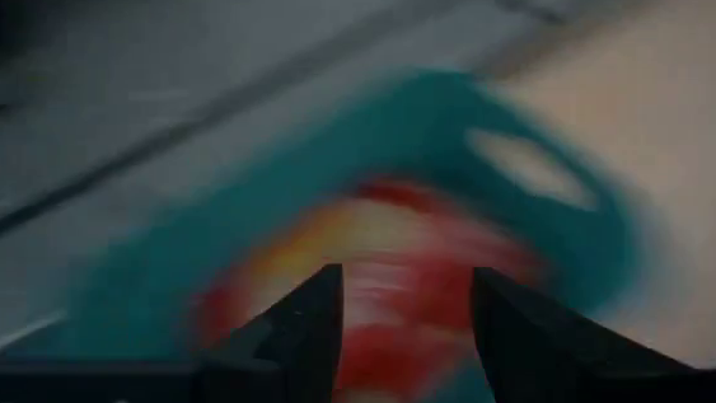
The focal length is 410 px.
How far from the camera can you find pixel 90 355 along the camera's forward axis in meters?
0.221

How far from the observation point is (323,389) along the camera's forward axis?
8.0 centimetres

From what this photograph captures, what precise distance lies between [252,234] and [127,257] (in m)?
0.073

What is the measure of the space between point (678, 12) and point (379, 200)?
0.407 meters

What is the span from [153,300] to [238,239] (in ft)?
0.195

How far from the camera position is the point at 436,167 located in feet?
1.030

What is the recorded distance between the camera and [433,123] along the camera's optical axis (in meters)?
0.289

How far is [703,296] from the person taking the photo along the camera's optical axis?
28.1 centimetres

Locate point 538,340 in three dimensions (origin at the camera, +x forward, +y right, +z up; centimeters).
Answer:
(6.8, 3.1, -2.4)

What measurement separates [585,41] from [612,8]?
62mm

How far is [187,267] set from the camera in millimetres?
250

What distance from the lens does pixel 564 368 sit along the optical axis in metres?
0.061

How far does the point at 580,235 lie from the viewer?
23.8cm

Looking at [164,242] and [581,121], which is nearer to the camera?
[164,242]

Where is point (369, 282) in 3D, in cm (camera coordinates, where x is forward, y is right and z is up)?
(26.4, 0.8, -5.2)

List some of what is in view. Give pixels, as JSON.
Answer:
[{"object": "red bags", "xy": [384, 256]}]

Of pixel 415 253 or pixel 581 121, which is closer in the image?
pixel 415 253
